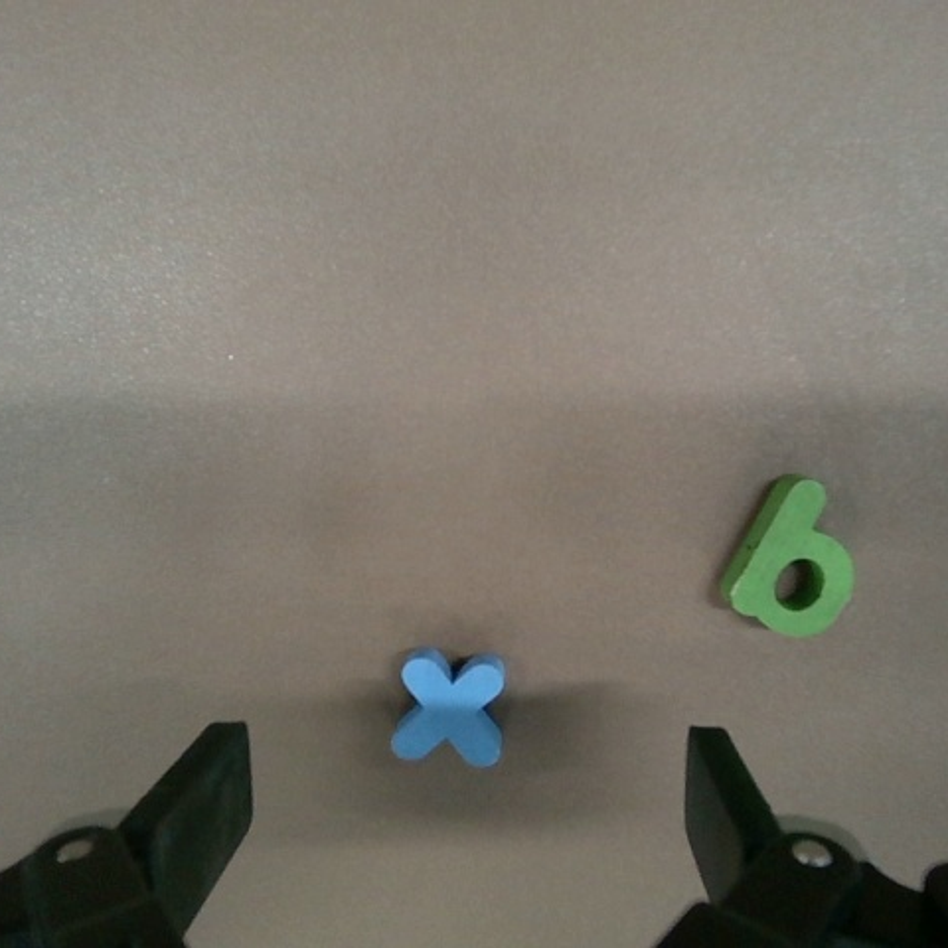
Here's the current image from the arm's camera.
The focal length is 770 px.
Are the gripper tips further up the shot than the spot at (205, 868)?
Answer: yes
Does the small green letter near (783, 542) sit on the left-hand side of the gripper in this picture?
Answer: no
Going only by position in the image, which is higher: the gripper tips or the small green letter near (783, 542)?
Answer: the small green letter near (783, 542)
